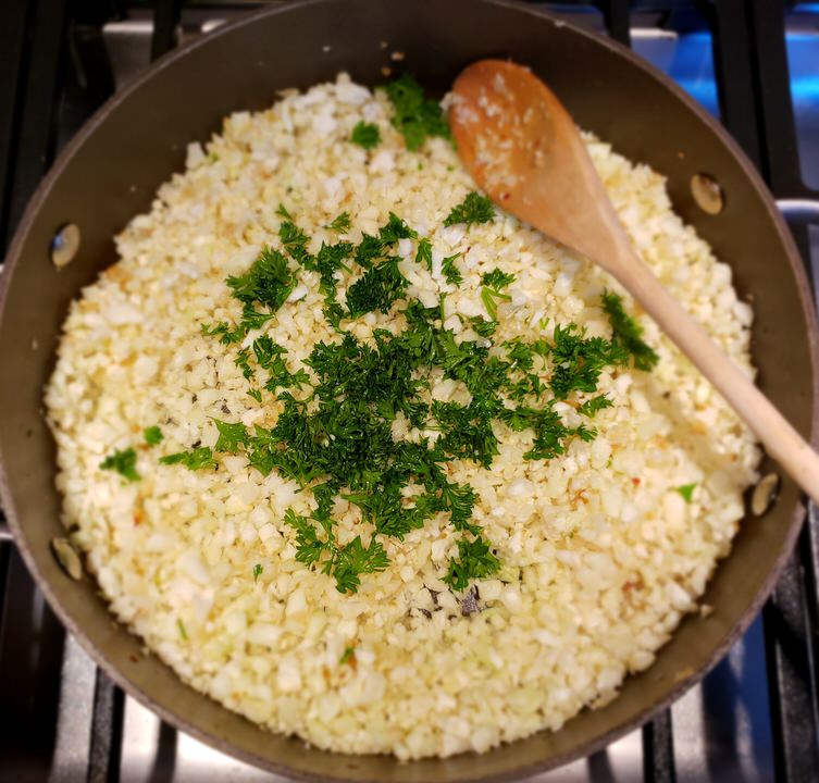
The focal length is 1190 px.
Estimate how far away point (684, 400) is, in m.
0.476
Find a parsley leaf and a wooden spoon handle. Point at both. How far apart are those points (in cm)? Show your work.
Parsley leaf: pixel (414, 112), depth: about 50.4 cm
Wooden spoon handle: pixel (723, 375), depth: about 43.5 cm
Offset in the image plane: about 16.0 cm
Depth offset = 50.4 - 43.5 = 6.9 cm
Straight-line distance = sqrt(offset in the image plane^2 + depth offset^2) = sqrt(16.0^2 + 6.9^2) = 17.4 cm
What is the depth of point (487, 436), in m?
0.395
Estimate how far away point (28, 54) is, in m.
0.507
